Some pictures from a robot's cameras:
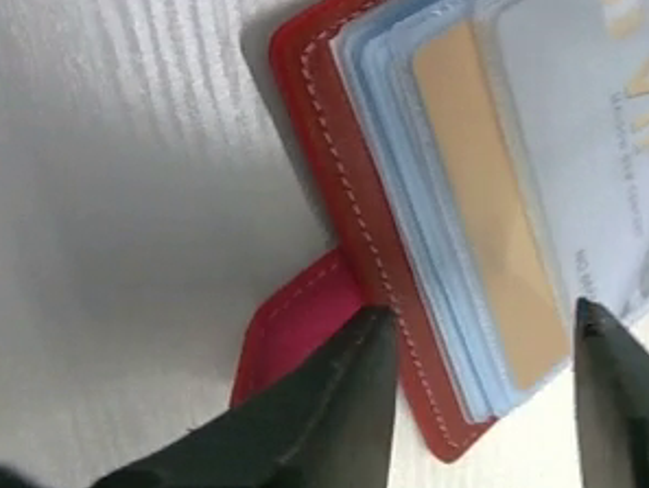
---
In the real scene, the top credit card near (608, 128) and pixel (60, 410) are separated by 0.109 metres, point to point.
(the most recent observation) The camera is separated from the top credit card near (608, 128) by 0.162 metres.
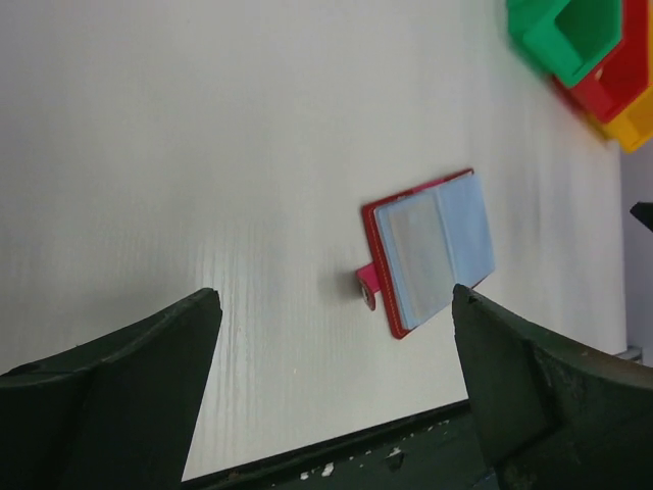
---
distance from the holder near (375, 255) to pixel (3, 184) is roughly 0.210 metres
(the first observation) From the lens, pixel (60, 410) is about 0.137 metres away.
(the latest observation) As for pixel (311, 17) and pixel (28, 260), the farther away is pixel (311, 17).
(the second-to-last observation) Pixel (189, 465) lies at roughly 0.083 metres from the camera.
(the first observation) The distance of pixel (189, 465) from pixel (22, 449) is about 0.062 metres.
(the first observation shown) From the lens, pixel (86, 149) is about 0.125 metres away.
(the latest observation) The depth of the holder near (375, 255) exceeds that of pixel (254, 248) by 0.058 metres.
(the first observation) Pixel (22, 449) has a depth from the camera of 0.136 metres.
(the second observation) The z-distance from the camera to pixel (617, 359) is 0.082 metres.
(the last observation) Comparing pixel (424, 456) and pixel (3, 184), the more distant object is pixel (424, 456).
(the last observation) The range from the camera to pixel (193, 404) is 0.122 metres.
